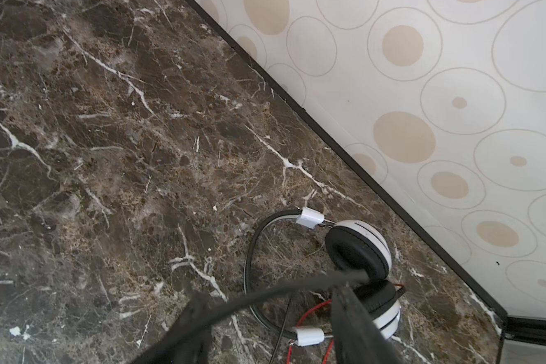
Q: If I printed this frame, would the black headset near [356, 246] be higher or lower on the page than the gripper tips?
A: Higher.
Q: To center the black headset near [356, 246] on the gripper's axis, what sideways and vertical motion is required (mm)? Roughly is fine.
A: Right: 121 millimetres; down: 204 millimetres.
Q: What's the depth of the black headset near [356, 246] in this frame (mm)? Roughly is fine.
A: 386 millimetres.
